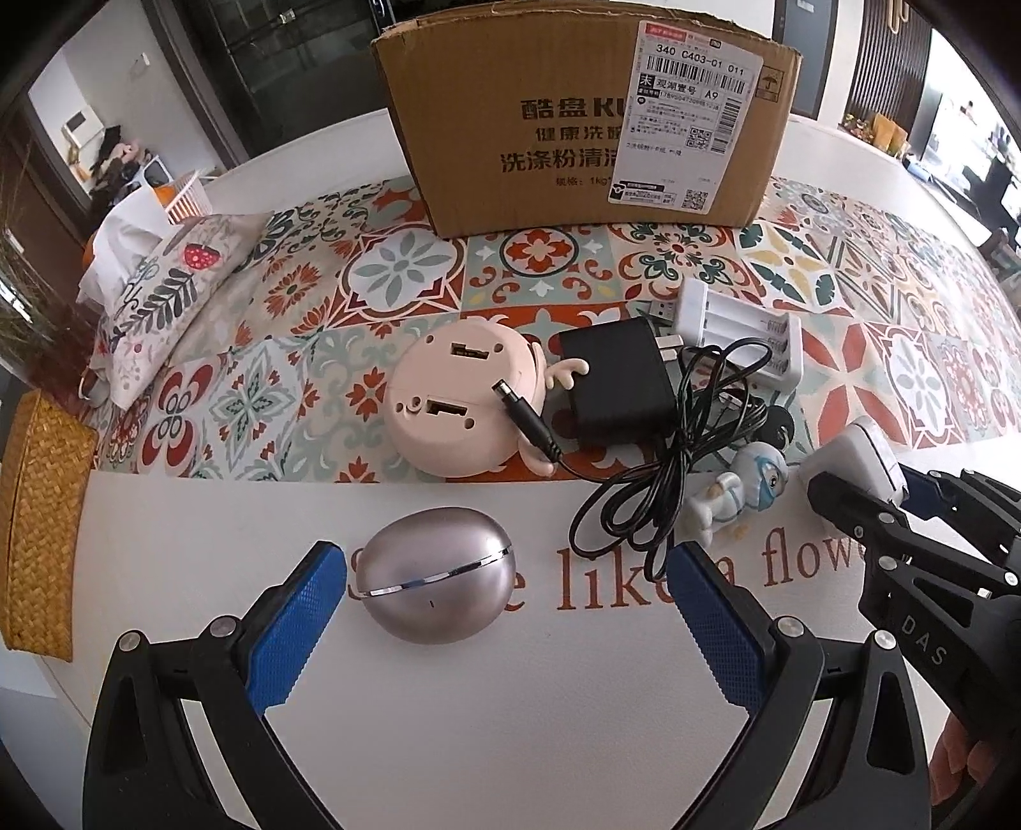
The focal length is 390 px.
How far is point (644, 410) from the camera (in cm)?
14.8
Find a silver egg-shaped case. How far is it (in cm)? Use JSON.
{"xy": [438, 574], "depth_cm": 13.2}
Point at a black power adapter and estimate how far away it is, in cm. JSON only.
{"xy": [616, 382], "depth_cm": 15.3}
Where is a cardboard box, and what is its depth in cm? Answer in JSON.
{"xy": [581, 115], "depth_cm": 15.5}
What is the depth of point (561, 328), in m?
0.202
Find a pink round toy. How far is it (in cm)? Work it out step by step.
Pixel: (462, 401)
Endpoints: (457, 478), (500, 323)
Apparent size = √((500 - 457)² + (478 - 323)²) = 161 px
Physical size ≈ 6.6 cm
Distance from the camera = focal length × physical size / apparent size = 390 × 6.6 / 161 = 16.0 cm
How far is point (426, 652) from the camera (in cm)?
14.6
